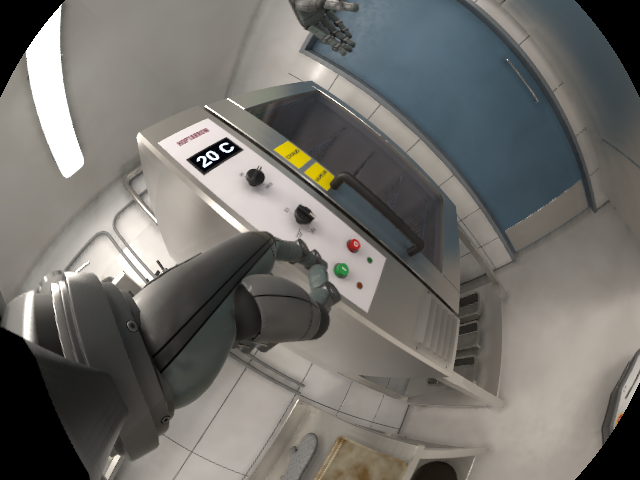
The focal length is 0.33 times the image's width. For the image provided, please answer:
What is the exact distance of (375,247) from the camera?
478 mm

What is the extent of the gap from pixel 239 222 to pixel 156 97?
46.97 inches

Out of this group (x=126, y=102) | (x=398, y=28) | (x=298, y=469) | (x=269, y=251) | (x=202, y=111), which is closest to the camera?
(x=269, y=251)

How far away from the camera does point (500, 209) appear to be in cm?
106.1

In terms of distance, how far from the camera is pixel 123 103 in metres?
0.572

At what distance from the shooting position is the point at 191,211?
0.392 meters

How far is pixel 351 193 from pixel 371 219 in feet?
0.274

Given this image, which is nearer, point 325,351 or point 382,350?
point 382,350

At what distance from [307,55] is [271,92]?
25.86 inches

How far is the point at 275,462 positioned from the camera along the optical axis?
61.3cm

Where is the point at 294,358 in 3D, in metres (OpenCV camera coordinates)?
(-0.136, 0.631, 0.997)

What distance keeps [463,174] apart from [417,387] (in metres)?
1.411

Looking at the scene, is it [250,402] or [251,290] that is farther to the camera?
[250,402]

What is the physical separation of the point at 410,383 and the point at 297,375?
31.65 inches

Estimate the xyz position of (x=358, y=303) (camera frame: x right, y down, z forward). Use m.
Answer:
(0.073, 0.121, 0.385)

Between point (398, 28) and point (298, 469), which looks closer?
point (298, 469)

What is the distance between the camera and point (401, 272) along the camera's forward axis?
0.486m

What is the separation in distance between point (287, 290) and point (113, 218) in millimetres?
1372

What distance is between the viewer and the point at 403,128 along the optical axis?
3.356 feet

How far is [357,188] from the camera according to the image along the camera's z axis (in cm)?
46.7

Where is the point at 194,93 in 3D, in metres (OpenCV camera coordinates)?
(-0.843, -0.984, 0.999)

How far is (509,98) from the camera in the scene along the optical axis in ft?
2.029

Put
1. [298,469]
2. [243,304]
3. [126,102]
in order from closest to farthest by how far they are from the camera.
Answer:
[243,304] → [298,469] → [126,102]
